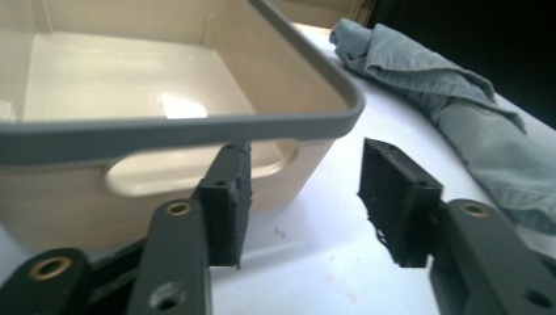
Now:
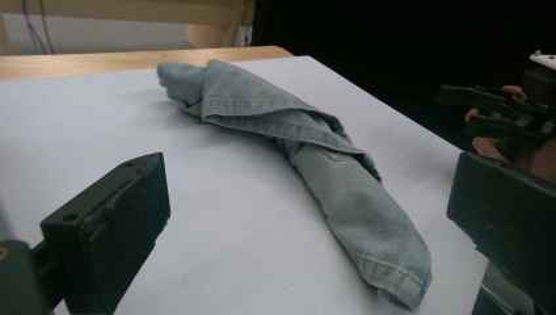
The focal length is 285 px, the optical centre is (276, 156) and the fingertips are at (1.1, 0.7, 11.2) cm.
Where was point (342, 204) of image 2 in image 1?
[489, 150]
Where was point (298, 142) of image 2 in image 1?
[447, 98]
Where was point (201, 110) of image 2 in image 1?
[364, 62]
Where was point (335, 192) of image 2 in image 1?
[482, 139]
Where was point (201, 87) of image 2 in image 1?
[368, 43]
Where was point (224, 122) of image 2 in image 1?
[380, 76]
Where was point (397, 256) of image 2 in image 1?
[551, 189]
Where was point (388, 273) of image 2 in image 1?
[541, 199]
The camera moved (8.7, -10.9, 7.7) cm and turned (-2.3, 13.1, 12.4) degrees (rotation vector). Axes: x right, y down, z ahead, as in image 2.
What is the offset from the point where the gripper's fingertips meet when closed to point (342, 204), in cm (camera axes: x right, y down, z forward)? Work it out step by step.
In image 1: (489, 150)
Lens distortion: small
Corrected for the turn = (489, 150) rotated by (2.3, -13.1, -12.4) degrees = (396, 106)
Disparity in y = 106 − 204 = -98 px
Pixels from centre = 106 − 156 = -50 px
Depth = (focal length × move down − pixels from centre × move ahead) / disparity = (285 × (-10.9) − (-50) × 7.7) / (-98) = (-3106.5 − (-385)) / (-98) = -2721.5 / (-98) = 27.8 cm
Right of the camera = (x − centre x) × depth / focal length = (342 − 276) × 27.8 / 285 = 6.4 cm
Down from the camera = (y − centre y) × depth / focal length = (204 − 156) × 27.8 / 285 = 4.7 cm
From the fingertips = (right, down, depth) − fingertips = (6.4, 4.7, 27.8) − (1.1, 0.7, 11.2) = (5.3, 4.0, 16.6) cm
Between the fingers? no
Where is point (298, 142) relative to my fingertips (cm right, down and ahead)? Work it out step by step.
In image 1: (447, 98)
Lens distortion: small
Corrected for the turn = (447, 98) rotated by (2.3, -13.1, -12.4) degrees = (354, 66)
Disparity in y = 66 − 142 = -76 px
Pixels from centre = 66 − 156 = -90 px
Depth = (focal length × move down − pixels from centre × move ahead) / disparity = (285 × (-10.9) − (-90) × 7.7) / (-76) = (-3106.5 − (-693)) / (-76) = -2413.5 / (-76) = 31.8 cm
Right of the camera = (x − centre x) × depth / focal length = (298 − 276) × 31.8 / 285 = 2.5 cm
Down from the camera = (y − centre y) × depth / focal length = (142 − 156) × 31.8 / 285 = -1.6 cm
From the fingertips = (right, down, depth) − fingertips = (2.5, -1.6, 31.8) − (1.1, 0.7, 11.2) = (1.4, -2.3, 20.6) cm
Between the fingers? no
